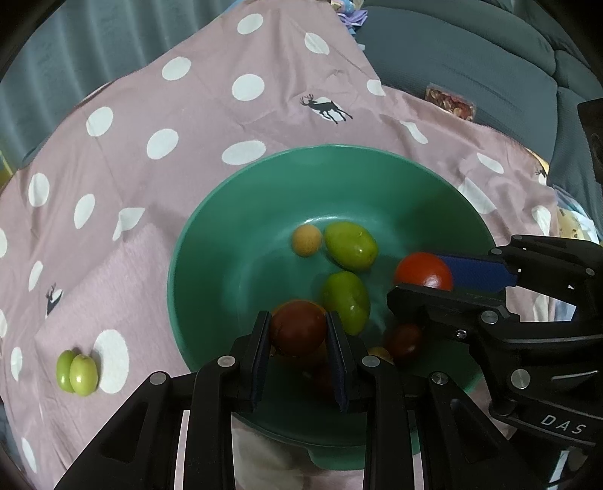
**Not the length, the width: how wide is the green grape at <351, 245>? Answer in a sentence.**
The physical width of the green grape at <351, 245> comes out to 4.9 centimeters.

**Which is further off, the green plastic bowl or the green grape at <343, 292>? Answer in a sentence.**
Of the green plastic bowl and the green grape at <343, 292>, the more distant from the viewpoint is the green plastic bowl.

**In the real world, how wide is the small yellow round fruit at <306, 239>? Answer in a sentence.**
To fit around the small yellow round fruit at <306, 239>, the fingers should spread 2.9 centimeters.

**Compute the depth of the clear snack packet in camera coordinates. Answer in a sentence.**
The scene depth at the clear snack packet is 34.2 centimeters.

